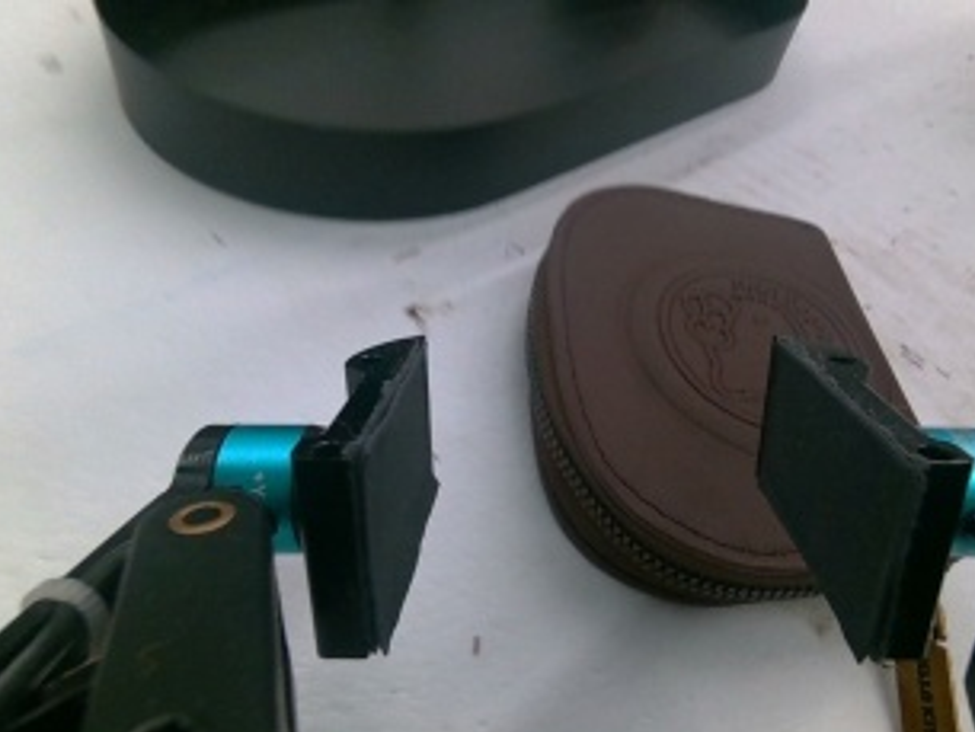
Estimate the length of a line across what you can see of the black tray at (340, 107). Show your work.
Actual size ~ 19.8 cm
Opposite edges: (126, 108), (704, 108)
Size in pixels = 704 - 126 = 578 px
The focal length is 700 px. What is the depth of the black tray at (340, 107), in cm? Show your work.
Depth = focal length * actual size / size in pixels = 700 * 19.8 / 578 = 24.0 cm
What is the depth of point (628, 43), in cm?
30.5
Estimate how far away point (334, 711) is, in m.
0.119
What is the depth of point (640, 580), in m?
0.140
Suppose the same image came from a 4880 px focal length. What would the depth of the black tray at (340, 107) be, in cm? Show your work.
Depth = focal length * actual size / size in pixels = 4880 * 19.8 / 578 = 167.2 cm
